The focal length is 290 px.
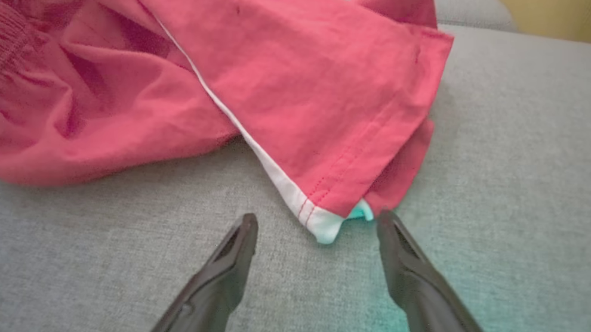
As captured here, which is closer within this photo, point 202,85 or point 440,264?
point 440,264

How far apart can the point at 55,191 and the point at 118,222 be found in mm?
42

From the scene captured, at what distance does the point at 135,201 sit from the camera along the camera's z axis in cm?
13.9

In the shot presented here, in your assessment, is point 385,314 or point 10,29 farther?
point 10,29

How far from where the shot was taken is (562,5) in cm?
43.5

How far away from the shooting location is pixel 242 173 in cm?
14.7

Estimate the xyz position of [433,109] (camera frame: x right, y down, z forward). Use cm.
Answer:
(8.5, -3.4, 18.0)

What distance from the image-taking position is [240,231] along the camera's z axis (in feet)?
0.319

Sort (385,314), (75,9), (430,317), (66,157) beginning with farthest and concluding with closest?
(75,9)
(66,157)
(385,314)
(430,317)

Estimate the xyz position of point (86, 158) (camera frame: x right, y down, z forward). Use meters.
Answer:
(-0.088, -0.003, 0.129)

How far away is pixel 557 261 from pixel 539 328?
3.2 cm

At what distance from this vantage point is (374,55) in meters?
0.145

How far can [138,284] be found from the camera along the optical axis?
112 mm

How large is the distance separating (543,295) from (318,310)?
0.283ft

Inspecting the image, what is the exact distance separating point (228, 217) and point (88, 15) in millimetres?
134

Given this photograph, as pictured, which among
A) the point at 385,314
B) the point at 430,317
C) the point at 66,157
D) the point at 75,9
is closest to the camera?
the point at 430,317

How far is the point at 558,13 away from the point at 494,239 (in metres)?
0.533

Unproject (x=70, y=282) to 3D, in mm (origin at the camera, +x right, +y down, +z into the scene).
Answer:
(-89, 46, 114)

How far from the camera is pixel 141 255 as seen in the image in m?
0.120

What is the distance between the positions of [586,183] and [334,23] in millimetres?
151

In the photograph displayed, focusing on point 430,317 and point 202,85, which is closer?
point 430,317

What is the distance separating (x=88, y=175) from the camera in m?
0.142

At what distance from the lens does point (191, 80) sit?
0.479ft
